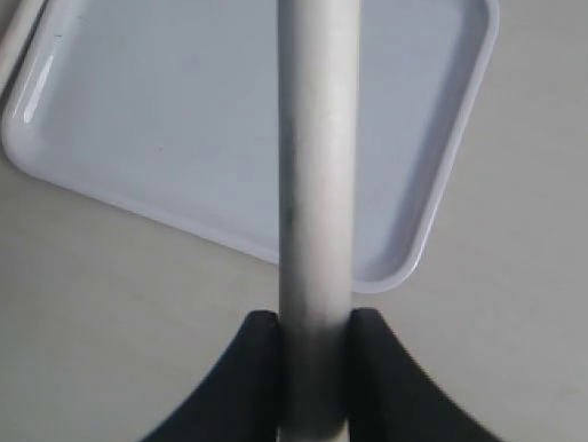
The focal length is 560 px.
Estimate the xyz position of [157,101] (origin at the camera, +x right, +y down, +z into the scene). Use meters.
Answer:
(-0.083, -0.073, 0.343)

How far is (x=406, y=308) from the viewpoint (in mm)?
317

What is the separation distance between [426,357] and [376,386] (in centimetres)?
24.0

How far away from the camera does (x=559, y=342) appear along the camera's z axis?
1.002ft

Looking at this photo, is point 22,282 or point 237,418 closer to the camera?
point 237,418

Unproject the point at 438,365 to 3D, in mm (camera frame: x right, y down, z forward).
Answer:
(79, 79, 313)

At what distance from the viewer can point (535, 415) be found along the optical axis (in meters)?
0.305

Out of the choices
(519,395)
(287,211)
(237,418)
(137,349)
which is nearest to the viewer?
(237,418)

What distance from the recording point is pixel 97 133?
0.346 m

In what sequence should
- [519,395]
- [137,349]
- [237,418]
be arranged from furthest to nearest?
[137,349] > [519,395] > [237,418]

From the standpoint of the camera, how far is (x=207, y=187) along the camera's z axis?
335 millimetres

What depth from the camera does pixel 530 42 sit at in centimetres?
31.8

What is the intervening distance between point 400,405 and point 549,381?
262 millimetres

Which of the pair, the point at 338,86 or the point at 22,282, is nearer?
the point at 338,86

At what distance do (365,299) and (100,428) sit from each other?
169mm

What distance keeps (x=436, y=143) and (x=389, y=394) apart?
0.838ft

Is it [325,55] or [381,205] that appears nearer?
[325,55]

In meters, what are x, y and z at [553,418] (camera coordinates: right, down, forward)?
(0.138, 0.105, 0.303)

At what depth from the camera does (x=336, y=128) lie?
3.76 inches

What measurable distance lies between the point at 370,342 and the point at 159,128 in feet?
0.887

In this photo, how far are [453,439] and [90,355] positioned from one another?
0.304 meters

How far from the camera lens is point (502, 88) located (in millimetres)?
318

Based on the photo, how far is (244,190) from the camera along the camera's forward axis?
0.332 metres
